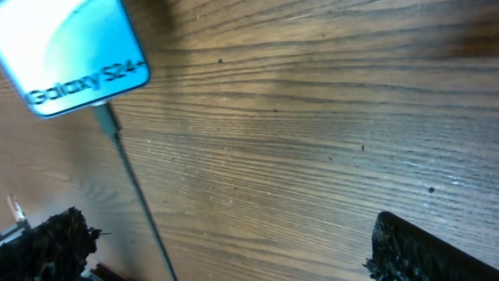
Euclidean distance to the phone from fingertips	5.5 inches
